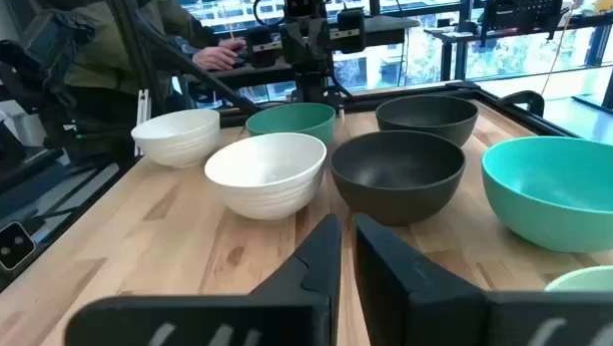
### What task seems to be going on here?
Probably picking up or sorting bowls

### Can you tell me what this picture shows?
Several white, black, green and turquoise bowls sit on a wooden tabletop in front of a dark gripper, with a person and some equipment by large windows in the background.

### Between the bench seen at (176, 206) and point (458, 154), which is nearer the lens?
Point (458, 154)

